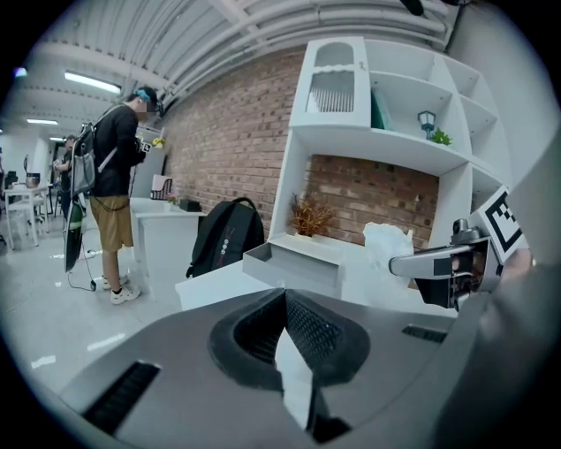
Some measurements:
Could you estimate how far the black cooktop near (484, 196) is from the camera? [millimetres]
can't see any black cooktop
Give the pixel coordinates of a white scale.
no white scale in this image
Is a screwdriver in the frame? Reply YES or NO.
NO
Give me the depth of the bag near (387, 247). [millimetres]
roughly 156 mm
